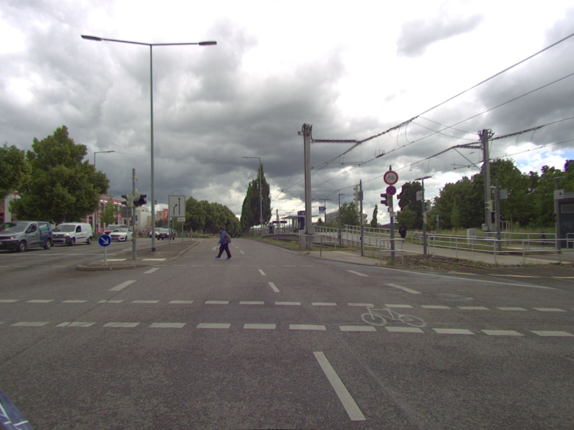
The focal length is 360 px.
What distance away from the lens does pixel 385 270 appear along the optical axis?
1302cm

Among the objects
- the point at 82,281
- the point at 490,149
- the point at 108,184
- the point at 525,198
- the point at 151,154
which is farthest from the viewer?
the point at 108,184

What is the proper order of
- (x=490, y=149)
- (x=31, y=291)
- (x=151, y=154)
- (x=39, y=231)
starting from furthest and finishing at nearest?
(x=490, y=149) → (x=39, y=231) → (x=151, y=154) → (x=31, y=291)

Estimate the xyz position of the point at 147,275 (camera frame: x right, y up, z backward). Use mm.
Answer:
(-4278, -1795, -10820)

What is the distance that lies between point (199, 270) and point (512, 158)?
35070 mm

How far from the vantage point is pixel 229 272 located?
1169cm

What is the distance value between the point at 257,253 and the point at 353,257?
580 centimetres

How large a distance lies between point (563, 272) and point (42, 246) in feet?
86.9

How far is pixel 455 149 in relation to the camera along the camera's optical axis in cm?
2620

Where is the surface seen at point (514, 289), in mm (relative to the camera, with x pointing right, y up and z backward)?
(5497, -1764, -8853)

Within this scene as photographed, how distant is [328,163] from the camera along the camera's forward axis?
77.7 feet

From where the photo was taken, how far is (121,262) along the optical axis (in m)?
14.2

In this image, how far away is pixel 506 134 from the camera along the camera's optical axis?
2103 cm

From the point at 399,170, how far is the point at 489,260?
19.2 feet

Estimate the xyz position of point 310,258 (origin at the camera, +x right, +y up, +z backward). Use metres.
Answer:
(1.17, -2.07, -17.68)

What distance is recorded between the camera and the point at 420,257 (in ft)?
61.8

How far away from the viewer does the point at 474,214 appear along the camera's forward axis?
51.0 m

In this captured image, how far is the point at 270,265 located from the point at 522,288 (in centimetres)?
821

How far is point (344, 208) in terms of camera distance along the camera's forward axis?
241 feet

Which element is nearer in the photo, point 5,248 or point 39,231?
point 5,248

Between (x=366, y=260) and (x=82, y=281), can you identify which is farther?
(x=366, y=260)

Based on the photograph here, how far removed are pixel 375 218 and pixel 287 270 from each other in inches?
2186

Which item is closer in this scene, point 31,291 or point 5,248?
point 31,291
